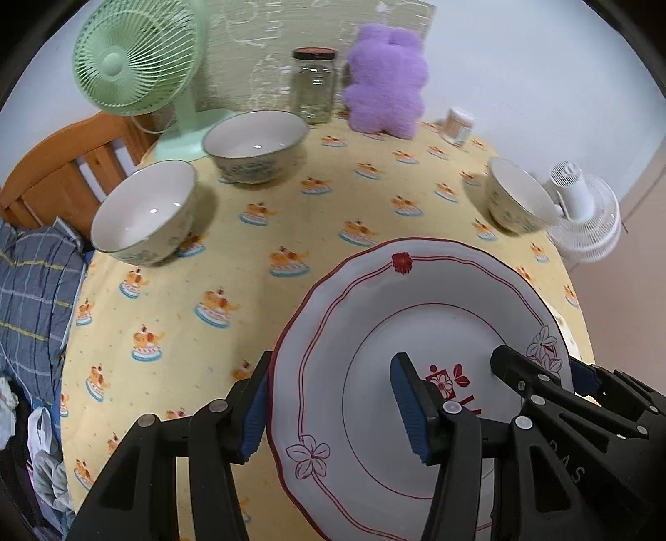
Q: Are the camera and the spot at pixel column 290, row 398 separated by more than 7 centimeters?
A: yes
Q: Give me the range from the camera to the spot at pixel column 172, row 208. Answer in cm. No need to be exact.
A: around 23 centimeters
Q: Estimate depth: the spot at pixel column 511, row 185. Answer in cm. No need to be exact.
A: around 30 centimeters
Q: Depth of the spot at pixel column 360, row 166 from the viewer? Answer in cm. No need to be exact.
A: around 32 centimeters
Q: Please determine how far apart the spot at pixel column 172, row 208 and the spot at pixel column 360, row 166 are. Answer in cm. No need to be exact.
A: around 25 centimeters
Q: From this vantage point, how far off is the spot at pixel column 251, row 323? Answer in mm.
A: around 212 millimeters
